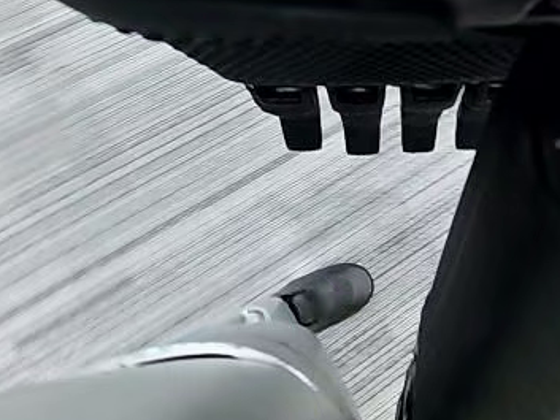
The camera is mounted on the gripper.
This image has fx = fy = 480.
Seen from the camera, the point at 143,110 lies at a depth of 66.6 cm.
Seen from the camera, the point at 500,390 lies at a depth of 5.7 cm.
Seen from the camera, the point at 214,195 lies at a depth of 63.8 cm.
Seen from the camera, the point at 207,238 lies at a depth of 62.7 cm.
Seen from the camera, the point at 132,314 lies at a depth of 61.7 cm.
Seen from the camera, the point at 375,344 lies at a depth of 58.1 cm.
